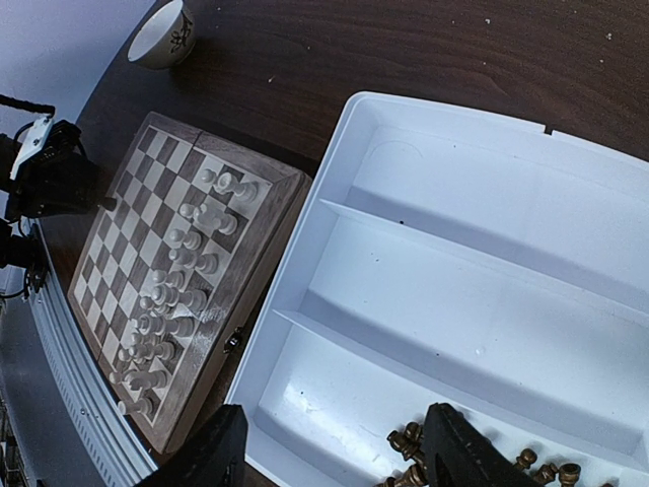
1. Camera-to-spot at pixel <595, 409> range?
Roughly 14.7 cm.
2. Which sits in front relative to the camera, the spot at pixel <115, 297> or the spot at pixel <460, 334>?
The spot at pixel <460, 334>.
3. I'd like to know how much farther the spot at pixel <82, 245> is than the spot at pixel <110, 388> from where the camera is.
Roughly 10.4 cm.
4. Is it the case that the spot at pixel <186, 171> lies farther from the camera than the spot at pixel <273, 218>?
Yes.
